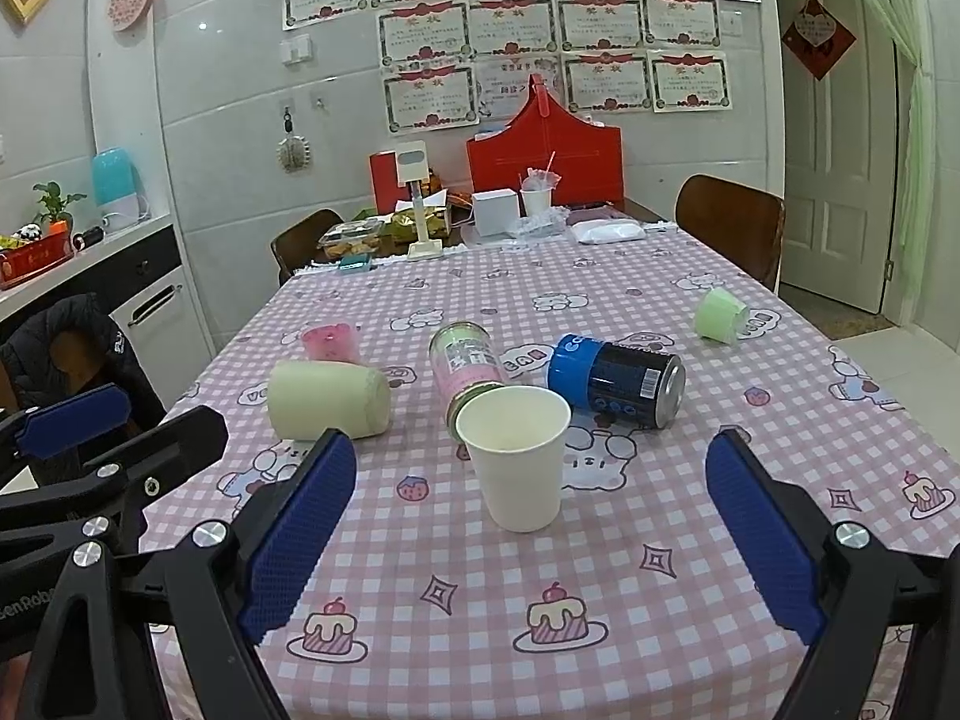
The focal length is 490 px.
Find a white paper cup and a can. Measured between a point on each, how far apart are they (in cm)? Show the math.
White paper cup: pixel (511, 432), depth ≈ 33.6 cm
Can: pixel (638, 386), depth ≈ 39.5 cm
Offset across the image ≈ 10.5 cm
Depth offset = 39.5 − 33.6 = 5.9 cm
Distance = √(offset across the image² + depth offset²) = √(10.5² + 5.9²) = 12.0 cm
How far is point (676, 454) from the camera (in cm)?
38.2
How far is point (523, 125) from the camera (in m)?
1.22
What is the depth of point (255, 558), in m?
0.07
